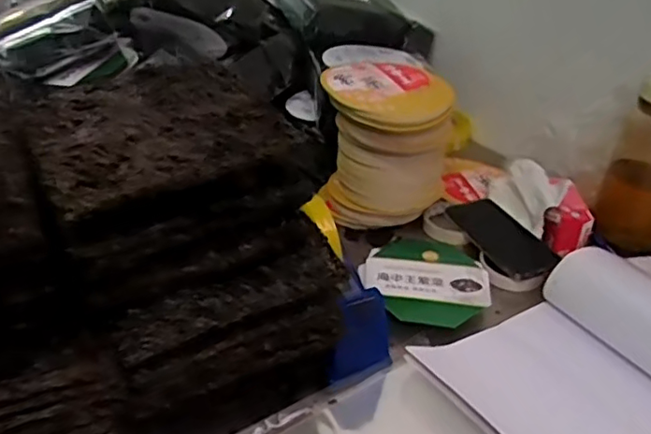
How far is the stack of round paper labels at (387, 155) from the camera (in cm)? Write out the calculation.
Opposite edges: (387, 62), (387, 227)
Real span ≈ 21.3 cm
Span in pixels = 227 - 62 = 165 px
Focal length ≈ 610 px
Depth = focal length * real span / span in pixels = 610 * 21.3 / 165 = 78.7 cm
